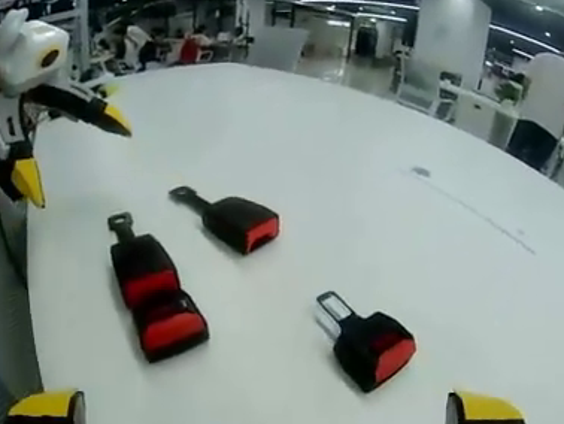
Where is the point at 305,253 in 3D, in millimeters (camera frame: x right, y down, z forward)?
(26, 45, 348)

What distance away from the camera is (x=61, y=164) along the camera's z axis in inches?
19.61

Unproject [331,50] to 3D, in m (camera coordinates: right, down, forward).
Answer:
(0.990, -3.122, 5.466)

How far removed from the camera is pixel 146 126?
26.81 inches

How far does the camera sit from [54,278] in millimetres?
263

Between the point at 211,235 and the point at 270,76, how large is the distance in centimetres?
118.1

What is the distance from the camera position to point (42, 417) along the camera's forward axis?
1.95 inches

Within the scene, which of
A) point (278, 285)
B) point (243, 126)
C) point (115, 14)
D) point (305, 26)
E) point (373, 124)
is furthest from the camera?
point (305, 26)

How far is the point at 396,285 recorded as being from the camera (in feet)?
1.038

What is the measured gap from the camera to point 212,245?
339mm

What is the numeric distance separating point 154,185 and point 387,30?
19.392 ft

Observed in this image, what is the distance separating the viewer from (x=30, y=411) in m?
0.051

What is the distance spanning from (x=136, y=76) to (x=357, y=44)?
16.470ft

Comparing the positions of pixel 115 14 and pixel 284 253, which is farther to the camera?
pixel 115 14

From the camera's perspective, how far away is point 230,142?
0.597m

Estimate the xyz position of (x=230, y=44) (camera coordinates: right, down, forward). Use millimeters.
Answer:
(-762, -2789, 4645)

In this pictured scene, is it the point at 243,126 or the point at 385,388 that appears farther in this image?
the point at 243,126

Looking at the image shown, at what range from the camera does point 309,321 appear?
0.262 m

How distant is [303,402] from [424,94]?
16.336 ft

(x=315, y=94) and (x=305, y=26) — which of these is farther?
(x=305, y=26)

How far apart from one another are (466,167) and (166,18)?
573.7 cm

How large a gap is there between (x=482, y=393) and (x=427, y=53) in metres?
5.413

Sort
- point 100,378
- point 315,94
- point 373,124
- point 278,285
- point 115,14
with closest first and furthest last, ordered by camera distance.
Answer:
point 100,378 → point 278,285 → point 373,124 → point 315,94 → point 115,14
